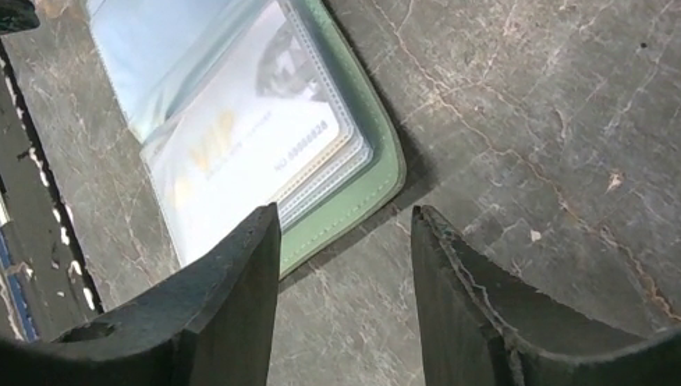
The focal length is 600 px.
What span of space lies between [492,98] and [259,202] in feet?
0.263

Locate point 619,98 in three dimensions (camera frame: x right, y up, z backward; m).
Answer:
(0.066, 0.022, -0.139)

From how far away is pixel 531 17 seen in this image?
15.0 centimetres

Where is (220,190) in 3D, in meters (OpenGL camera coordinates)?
(-0.041, 0.001, -0.205)

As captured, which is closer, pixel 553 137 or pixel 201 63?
pixel 553 137

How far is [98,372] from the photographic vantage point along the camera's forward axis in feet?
0.148

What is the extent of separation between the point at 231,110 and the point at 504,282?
129 millimetres

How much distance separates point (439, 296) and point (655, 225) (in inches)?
2.63

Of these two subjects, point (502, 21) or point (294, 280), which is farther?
point (294, 280)

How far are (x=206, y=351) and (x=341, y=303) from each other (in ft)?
0.404

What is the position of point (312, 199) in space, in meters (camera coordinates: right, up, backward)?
(-0.008, -0.002, -0.184)

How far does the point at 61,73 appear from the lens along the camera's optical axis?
0.944 feet

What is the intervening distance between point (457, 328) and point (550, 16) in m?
0.095

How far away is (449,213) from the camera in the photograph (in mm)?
169

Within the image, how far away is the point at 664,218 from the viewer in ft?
0.446

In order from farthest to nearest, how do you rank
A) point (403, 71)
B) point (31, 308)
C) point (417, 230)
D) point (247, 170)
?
point (31, 308) > point (247, 170) > point (403, 71) > point (417, 230)

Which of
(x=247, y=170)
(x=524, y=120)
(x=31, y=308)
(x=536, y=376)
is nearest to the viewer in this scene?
(x=536, y=376)

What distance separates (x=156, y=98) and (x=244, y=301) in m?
0.150

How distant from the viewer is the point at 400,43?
0.173 meters

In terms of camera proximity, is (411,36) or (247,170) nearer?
(411,36)

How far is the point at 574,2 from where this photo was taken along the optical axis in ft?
0.468

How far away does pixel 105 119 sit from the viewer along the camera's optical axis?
268mm

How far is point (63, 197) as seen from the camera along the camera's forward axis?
0.294m
